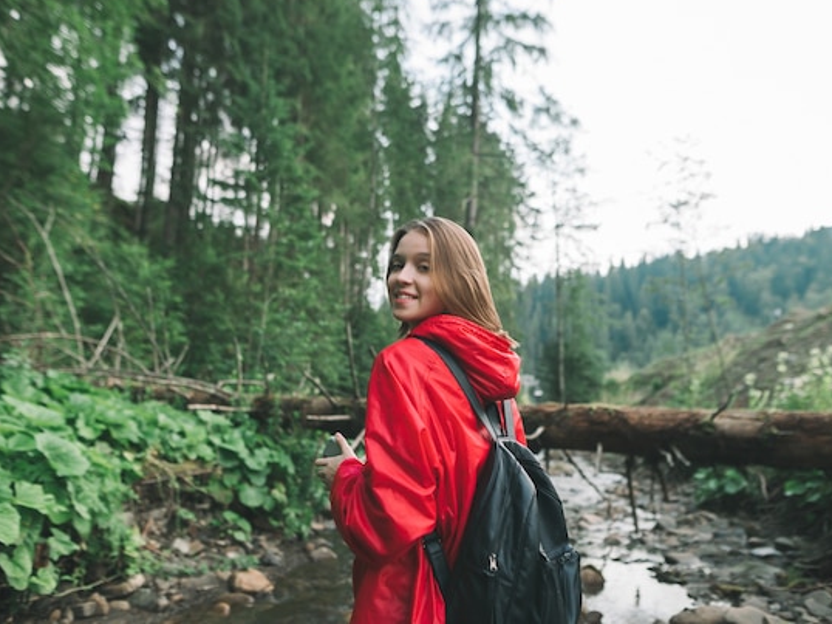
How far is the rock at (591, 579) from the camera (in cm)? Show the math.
Edges: (592, 564), (592, 595)
Physical size: about 26.5 cm
Size in the image = 595 - 564 = 31 px
Focal length: about 510 px
Depth = focal length * physical size / size in the image = 510 * 26.5 / 31 = 436.0 cm
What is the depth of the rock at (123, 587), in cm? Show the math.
Edges: (102, 594), (146, 578)
Physical size: about 32.0 cm
Size in the image = sqrt((146 - 102)^2 + (594 - 578)^2) = 47 px
Depth = focal length * physical size / size in the image = 510 * 32.0 / 47 = 347.2 cm
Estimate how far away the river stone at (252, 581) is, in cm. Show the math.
Edges: (229, 582), (273, 582)
Physical size: about 34.2 cm
Size in the image = 273 - 229 = 44 px
Depth = focal length * physical size / size in the image = 510 * 34.2 / 44 = 396.4 cm
